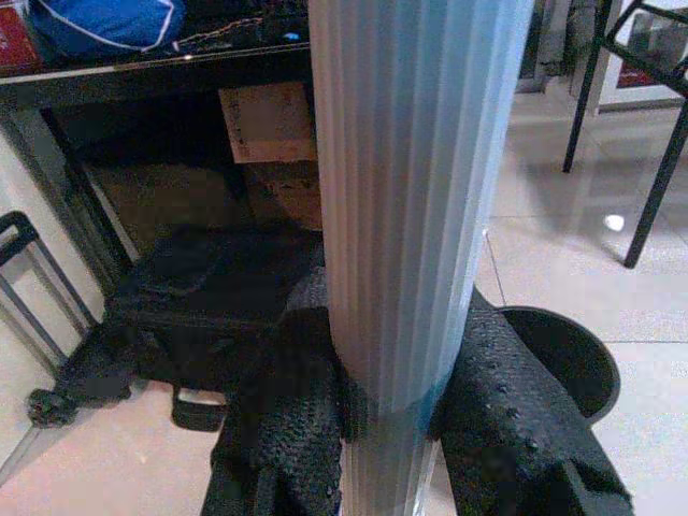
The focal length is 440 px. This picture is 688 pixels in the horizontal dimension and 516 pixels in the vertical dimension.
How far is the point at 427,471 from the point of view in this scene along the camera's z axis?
9.3 centimetres

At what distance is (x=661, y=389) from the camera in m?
0.931

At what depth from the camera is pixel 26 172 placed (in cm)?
104.0

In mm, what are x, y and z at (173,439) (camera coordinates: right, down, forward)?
(-383, 407, 974)

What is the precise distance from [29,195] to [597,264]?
4.906 feet

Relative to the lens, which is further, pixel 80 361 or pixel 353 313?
pixel 80 361

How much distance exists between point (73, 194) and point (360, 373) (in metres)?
1.248

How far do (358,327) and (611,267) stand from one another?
1.389 metres

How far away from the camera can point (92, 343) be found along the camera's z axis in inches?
43.76

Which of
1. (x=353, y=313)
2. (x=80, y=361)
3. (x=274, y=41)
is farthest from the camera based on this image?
(x=80, y=361)

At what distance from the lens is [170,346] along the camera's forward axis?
3.193ft

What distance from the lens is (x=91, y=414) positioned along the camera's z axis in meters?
1.053

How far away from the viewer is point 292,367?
0.213 feet

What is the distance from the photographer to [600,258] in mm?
1265

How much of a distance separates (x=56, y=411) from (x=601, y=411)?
1.099 meters

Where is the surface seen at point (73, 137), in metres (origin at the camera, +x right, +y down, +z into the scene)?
(-0.670, -0.294, 1.079)

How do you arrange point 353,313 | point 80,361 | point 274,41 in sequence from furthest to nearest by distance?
point 80,361 → point 274,41 → point 353,313

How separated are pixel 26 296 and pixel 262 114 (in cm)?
70.3

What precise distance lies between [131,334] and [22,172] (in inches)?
18.35

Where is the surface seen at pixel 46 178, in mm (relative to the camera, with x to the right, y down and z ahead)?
(-718, -186, 1053)

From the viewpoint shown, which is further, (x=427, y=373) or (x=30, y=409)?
(x=30, y=409)

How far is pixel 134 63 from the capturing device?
88.9cm

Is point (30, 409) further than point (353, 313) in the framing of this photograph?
Yes
